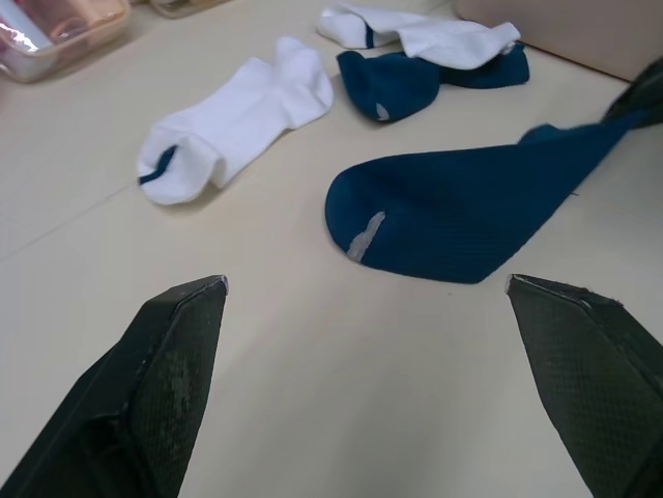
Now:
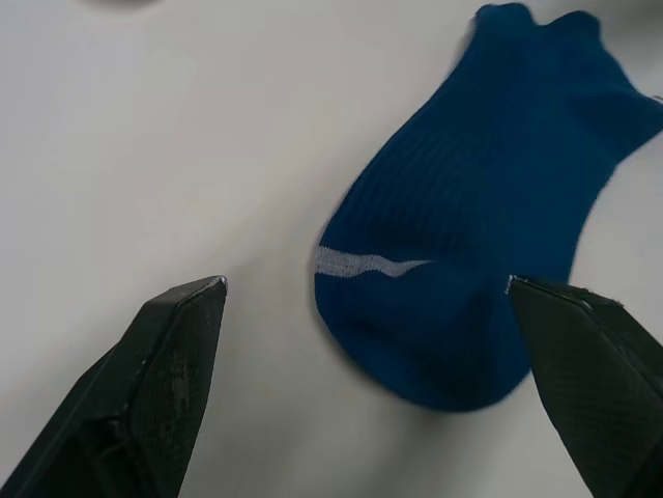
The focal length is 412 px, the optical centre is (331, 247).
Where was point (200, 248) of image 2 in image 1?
[267, 364]
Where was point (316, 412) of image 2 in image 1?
[359, 468]
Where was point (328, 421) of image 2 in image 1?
[368, 473]
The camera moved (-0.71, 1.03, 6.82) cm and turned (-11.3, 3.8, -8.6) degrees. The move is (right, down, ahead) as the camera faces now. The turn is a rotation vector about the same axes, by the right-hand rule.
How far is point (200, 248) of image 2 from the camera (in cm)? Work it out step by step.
Match in image 1: (267, 364)
Lens distortion: small
With the camera's turn undone = (267, 364) rotated by (11.3, -3.8, 8.6) degrees = (231, 269)
Parallax in x = 231 - 200 = 31 px
Pixels from centre = 231 - 331 = -100 px
Depth = (focal length * move right - pixels from centre * move ahead) / parallax = (412 * (-0.71) - (-100) * 6.82) / 31 = (-292.52 - (-682)) / 31 = 389.48 / 31 = 12.6 cm
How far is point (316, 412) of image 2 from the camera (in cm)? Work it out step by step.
Match in image 1: (359, 468)
Lens distortion: small
With the camera's turn undone = (359, 468) rotated by (11.3, -3.8, 8.6) degrees = (306, 372)
Parallax in y = 372 - 412 = -40 px
Pixels from centre = 372 - 247 = 125 px
Depth = (focal length * move down - pixels from centre * move ahead) / parallax = (412 * 1.03 - 125 * 6.82) / (-40) = (424.36 - 852.5) / (-40) = -428.14 / (-40) = 10.7 cm
